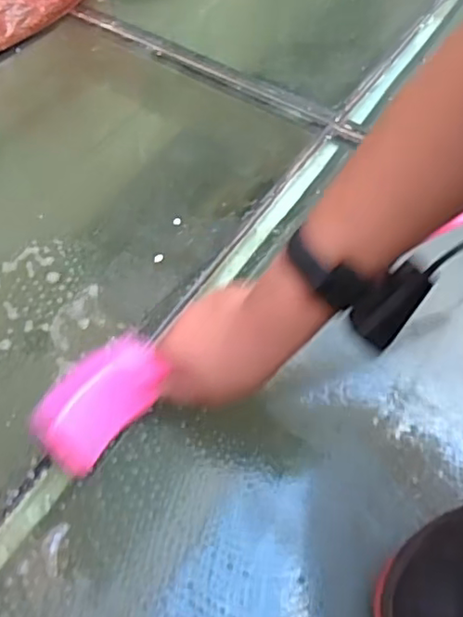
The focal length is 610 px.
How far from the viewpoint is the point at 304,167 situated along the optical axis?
2.212ft

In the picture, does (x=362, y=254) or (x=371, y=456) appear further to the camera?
(x=371, y=456)

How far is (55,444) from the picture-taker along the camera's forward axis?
480mm

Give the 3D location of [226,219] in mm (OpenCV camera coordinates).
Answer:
(-5, -96, 629)

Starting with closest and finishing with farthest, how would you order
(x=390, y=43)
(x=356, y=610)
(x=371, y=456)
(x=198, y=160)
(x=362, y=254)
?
(x=362, y=254), (x=356, y=610), (x=371, y=456), (x=198, y=160), (x=390, y=43)

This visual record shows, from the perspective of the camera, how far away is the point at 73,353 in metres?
0.551

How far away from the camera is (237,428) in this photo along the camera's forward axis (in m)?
0.519

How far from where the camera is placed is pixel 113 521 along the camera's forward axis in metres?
0.483

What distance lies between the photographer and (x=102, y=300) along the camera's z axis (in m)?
0.577

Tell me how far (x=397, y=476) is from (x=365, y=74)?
515mm

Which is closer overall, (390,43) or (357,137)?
(357,137)

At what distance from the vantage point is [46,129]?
799 mm

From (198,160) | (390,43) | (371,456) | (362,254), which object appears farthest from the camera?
(390,43)

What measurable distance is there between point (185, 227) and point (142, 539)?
0.936 ft

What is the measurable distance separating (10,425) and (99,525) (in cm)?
10.9

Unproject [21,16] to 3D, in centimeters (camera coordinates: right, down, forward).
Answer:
(-28.8, -40.0, 76.7)

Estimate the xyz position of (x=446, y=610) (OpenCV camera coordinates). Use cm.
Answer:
(13.2, 17.8, 41.6)

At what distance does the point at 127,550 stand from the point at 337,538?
0.497 feet

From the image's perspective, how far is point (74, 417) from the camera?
0.479 meters

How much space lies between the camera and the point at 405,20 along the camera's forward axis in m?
0.834

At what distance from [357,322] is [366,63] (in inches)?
19.91

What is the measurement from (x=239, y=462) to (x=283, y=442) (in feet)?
0.127

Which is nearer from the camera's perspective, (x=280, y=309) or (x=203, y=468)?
(x=280, y=309)
